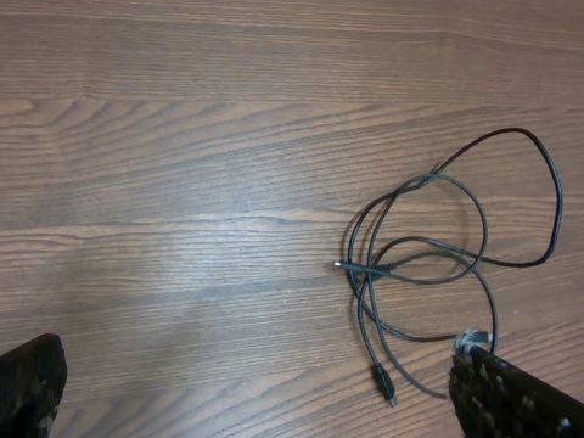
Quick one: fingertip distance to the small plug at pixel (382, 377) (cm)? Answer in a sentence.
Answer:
The small plug at pixel (382, 377) is located 36.4cm from the end effector's fingertips.
